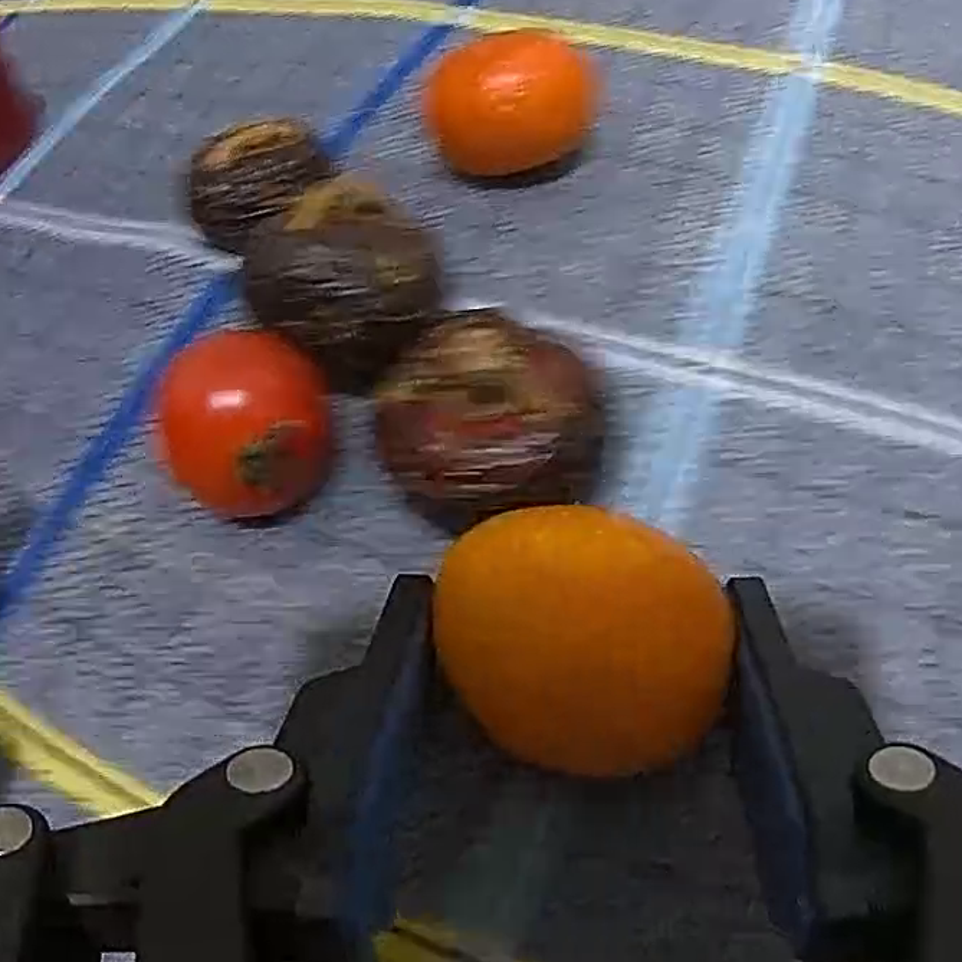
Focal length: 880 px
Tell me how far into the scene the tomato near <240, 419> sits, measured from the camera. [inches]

5.1 in

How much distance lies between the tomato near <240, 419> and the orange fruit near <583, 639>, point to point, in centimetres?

6.6 cm

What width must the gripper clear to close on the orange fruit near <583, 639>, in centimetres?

3.6 cm

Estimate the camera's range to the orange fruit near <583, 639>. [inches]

3.7 in

